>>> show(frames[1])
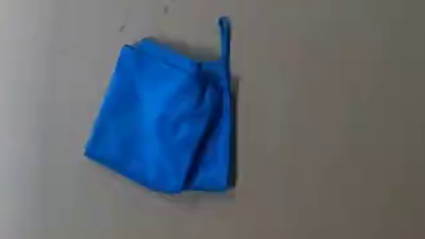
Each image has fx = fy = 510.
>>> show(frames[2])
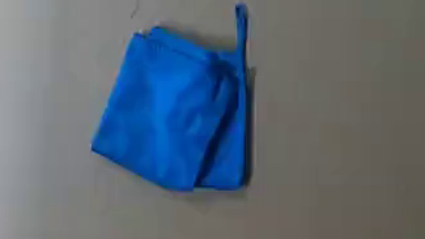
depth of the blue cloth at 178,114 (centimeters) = 51.7
